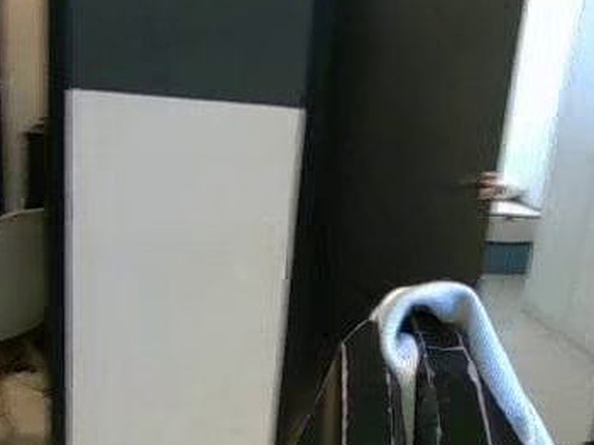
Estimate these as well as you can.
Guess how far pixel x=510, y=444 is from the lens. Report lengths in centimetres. about 7.7 cm
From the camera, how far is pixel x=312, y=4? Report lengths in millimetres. about 1023 mm
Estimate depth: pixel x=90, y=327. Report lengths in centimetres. about 102.7 cm
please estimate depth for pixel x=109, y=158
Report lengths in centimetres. about 98.6 cm
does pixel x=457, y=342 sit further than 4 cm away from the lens yes
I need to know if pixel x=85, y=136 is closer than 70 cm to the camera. no
